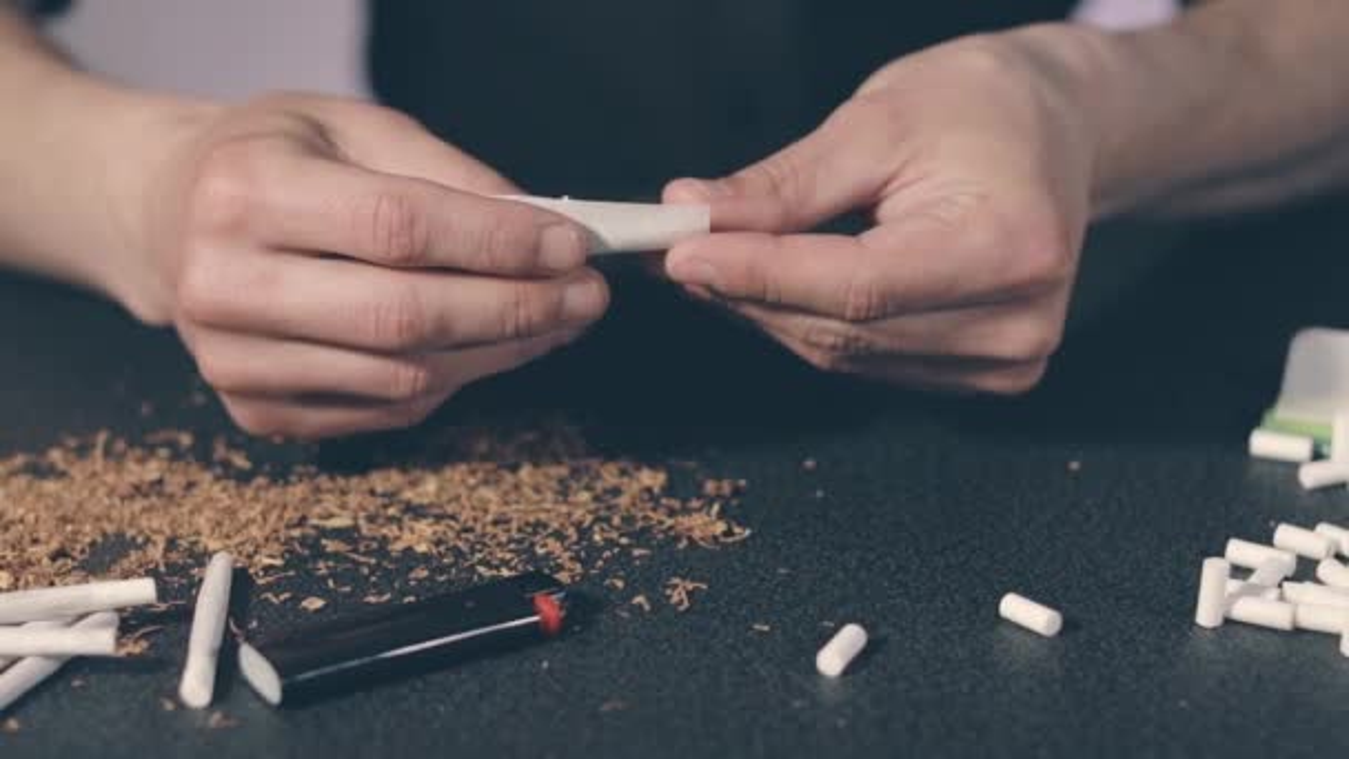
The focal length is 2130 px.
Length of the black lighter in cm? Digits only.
7.2
